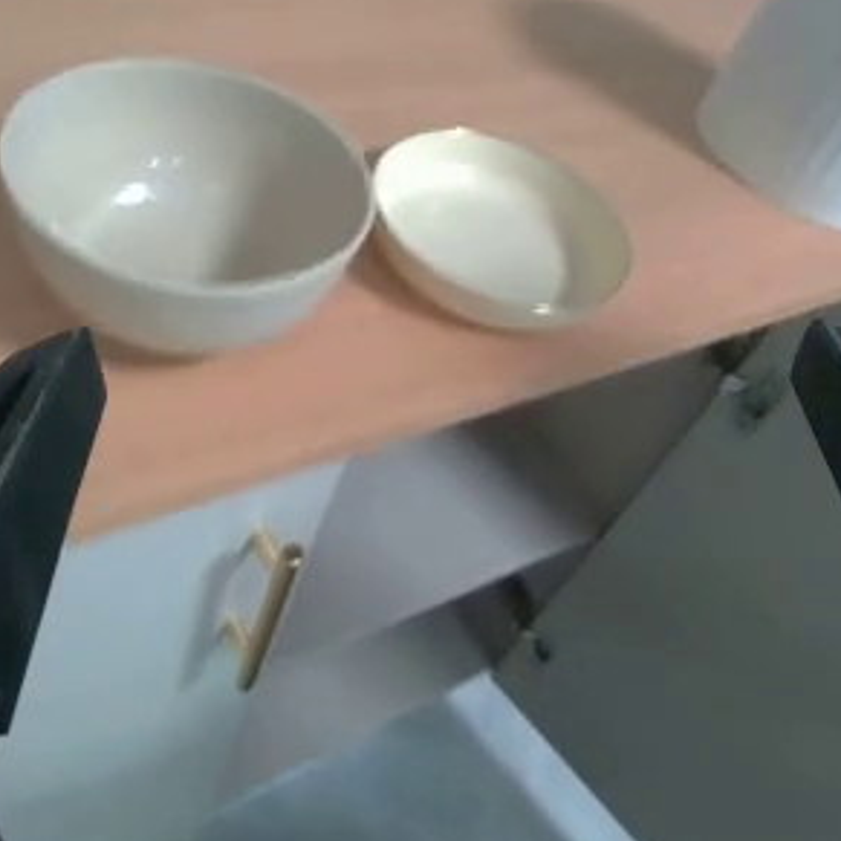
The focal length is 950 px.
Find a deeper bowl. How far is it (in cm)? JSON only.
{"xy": [186, 197], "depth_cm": 42.9}
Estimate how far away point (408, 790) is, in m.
1.06
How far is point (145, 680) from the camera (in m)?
0.50
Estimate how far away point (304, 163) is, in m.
0.41
